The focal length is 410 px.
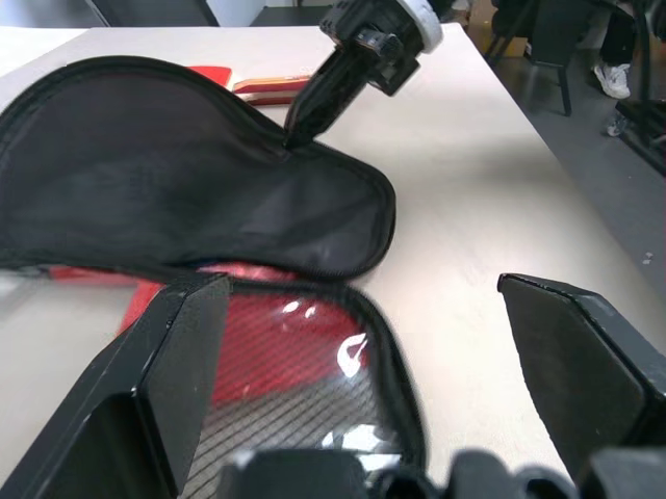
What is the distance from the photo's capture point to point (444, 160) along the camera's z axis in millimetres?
361

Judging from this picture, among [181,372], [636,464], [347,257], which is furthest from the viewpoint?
[347,257]

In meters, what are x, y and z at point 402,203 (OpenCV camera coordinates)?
(0.053, -0.036, 0.313)

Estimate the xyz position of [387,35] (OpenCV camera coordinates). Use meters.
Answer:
(0.033, -0.128, 0.243)

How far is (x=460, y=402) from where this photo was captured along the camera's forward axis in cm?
18.8

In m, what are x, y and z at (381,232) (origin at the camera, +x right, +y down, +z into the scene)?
(0.032, -0.012, 0.276)

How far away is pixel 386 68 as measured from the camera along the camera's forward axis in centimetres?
25.9

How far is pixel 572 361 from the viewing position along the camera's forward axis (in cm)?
7.3

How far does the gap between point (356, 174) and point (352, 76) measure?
71mm

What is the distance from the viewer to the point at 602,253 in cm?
27.1

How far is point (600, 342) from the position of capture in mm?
66

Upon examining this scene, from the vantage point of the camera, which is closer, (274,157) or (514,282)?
(514,282)

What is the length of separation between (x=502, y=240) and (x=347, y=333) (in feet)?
0.456

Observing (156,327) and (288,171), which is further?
(288,171)

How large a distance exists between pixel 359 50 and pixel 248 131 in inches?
3.74

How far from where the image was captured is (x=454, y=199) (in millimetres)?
318

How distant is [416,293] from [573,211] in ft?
0.509

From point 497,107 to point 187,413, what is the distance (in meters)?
0.458

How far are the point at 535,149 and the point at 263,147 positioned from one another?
0.810ft

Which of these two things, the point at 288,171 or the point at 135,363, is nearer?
the point at 135,363

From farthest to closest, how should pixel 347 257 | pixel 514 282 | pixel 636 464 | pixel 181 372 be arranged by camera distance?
pixel 347 257 > pixel 514 282 > pixel 181 372 > pixel 636 464

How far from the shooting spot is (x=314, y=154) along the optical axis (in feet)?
1.025

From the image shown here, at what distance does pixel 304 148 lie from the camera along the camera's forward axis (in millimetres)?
311
